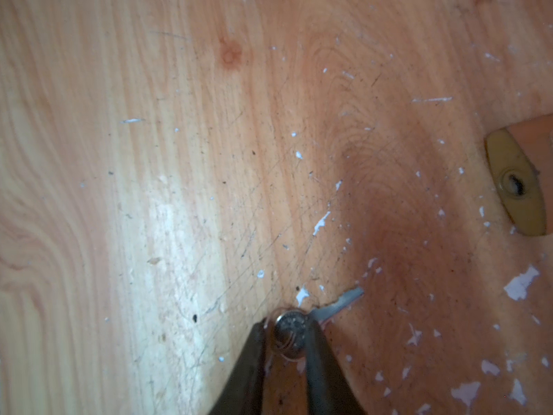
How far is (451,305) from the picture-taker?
4.17 inches

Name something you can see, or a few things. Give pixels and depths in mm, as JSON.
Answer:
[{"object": "small silver key", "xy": [290, 331], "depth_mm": 101}, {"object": "padlock", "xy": [549, 172], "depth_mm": 96}]

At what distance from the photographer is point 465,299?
0.349 ft

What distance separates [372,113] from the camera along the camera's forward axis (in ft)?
0.377

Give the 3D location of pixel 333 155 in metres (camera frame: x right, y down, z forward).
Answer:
(0.028, -0.024, 0.112)

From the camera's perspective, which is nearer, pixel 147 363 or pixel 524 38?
pixel 147 363

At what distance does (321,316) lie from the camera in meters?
0.104

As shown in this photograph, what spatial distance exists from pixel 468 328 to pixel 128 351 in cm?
15.0

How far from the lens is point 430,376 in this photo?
0.336 feet

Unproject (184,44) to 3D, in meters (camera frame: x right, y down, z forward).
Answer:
(-0.046, -0.077, 0.116)

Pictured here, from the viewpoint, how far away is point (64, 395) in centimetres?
9.9

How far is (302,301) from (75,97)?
0.452 ft

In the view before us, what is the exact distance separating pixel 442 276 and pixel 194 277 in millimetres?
114

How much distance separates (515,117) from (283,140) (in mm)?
124

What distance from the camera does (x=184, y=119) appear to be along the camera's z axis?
0.112 m

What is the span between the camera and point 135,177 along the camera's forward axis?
0.108 metres

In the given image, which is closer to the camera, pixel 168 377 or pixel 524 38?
pixel 168 377

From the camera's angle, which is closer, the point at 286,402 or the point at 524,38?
the point at 286,402
